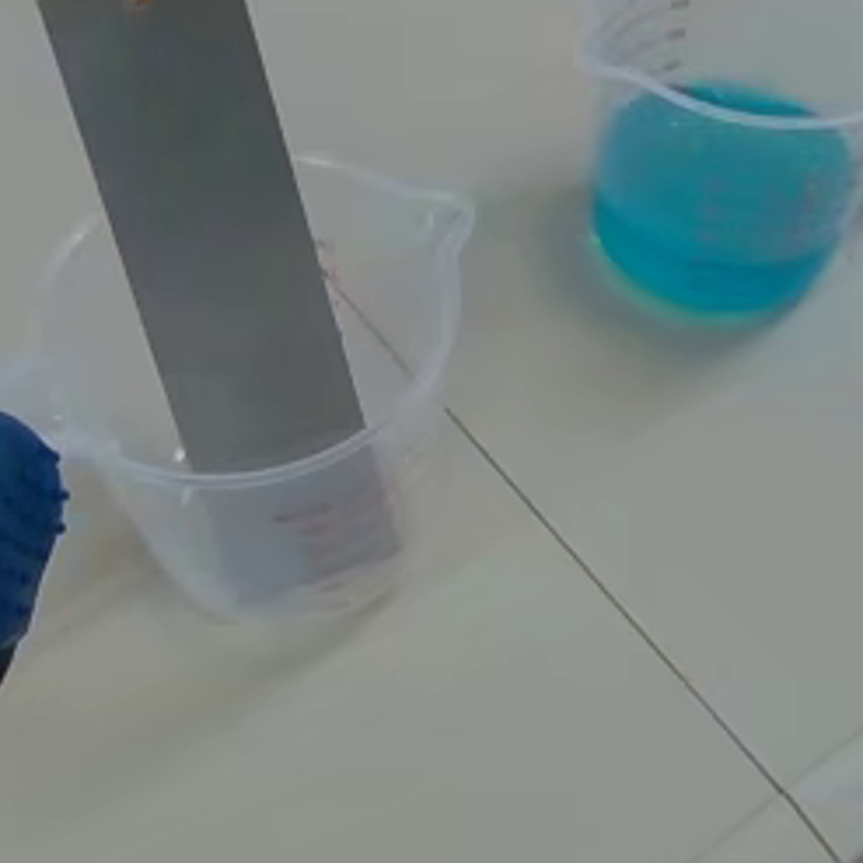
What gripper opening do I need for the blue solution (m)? 0.073 m
